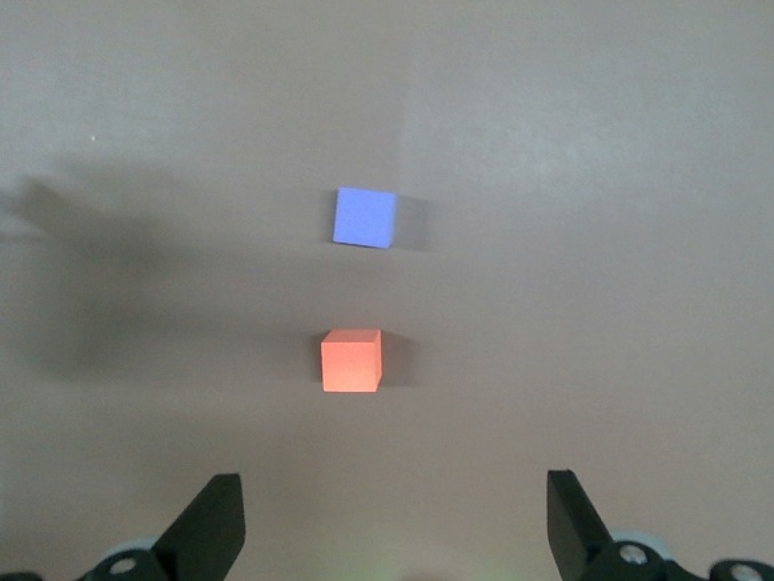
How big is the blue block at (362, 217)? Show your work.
Actual size ≈ 6.3 cm
Endpoints: (336, 215), (393, 221)
Size in the image = √((393 − 336)² + (221 − 215)²) = 57 px
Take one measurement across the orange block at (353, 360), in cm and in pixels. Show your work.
Actual size ≈ 7.0 cm
Endpoints: (321, 360), (381, 360)
Size in the image = 381 − 321 = 60 px
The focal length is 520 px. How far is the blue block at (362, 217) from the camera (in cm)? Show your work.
Distance = focal length × actual size / size in the image = 520 × 6.3 / 57 = 57.5 cm
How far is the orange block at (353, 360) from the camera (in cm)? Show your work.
Distance = focal length × actual size / size in the image = 520 × 7.0 / 60 = 60.7 cm
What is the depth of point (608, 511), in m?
0.69
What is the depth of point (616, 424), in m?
0.67
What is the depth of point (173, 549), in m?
0.11
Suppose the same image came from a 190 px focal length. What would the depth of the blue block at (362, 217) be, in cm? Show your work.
Distance = focal length × actual size / size in the image = 190 × 6.3 / 57 = 21.0 cm
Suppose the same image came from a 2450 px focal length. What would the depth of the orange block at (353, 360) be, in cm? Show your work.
Distance = focal length × actual size / size in the image = 2450 × 7.0 / 60 = 285.8 cm
